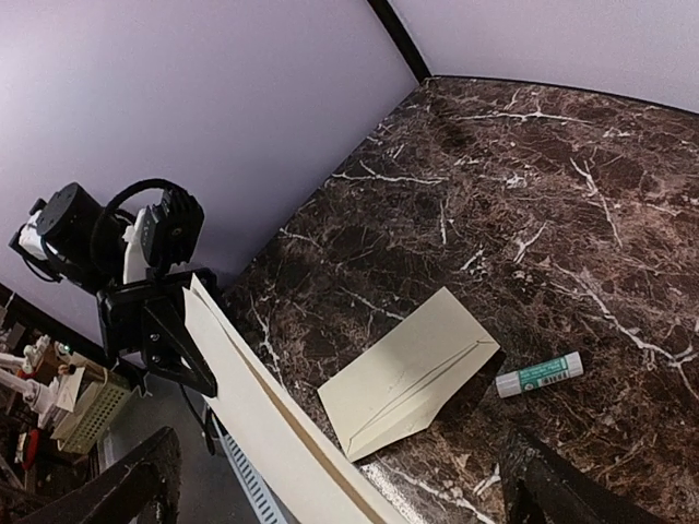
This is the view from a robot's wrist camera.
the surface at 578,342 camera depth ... 32.8 centimetres.
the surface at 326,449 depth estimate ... 15.5 centimetres.
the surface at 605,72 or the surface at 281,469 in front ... The surface at 281,469.
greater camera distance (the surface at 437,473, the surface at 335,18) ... The surface at 335,18.
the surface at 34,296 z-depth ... 58.6 centimetres.
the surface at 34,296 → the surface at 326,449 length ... 75.1 centimetres.
